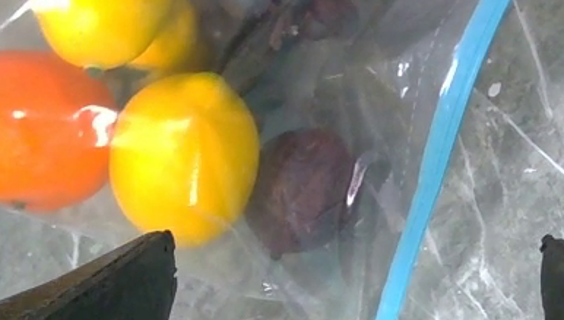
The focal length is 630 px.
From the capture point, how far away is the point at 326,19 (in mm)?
292

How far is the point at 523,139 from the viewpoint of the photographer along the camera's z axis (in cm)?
31.9

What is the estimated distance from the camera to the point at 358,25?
34.1 cm

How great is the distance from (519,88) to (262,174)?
0.142 m

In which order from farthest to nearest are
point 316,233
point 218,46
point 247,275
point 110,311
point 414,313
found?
point 247,275 → point 414,313 → point 316,233 → point 218,46 → point 110,311

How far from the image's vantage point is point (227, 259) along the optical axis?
361 millimetres

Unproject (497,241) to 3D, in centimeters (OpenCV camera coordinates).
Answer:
(11.6, 4.4, 32.4)

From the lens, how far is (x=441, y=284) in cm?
33.3

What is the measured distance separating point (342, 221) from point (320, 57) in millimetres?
92

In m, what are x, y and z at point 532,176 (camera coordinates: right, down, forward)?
(0.133, 0.008, 0.318)

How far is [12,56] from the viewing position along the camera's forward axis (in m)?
0.287

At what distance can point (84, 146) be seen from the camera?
11.41 inches

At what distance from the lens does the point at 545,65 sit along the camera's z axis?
0.316 meters

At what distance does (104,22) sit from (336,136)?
13.8 cm

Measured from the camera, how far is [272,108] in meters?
0.350

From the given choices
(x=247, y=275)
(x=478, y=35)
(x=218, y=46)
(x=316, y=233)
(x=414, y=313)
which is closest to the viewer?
(x=478, y=35)

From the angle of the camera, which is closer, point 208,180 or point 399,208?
point 208,180

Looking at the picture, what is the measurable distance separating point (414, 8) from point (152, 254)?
0.239 metres

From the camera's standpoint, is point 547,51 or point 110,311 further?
point 547,51

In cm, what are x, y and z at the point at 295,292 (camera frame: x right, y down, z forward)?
(0.9, 7.4, 35.3)

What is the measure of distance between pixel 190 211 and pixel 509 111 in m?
0.171

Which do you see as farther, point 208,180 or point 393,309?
point 393,309

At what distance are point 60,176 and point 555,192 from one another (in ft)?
0.790
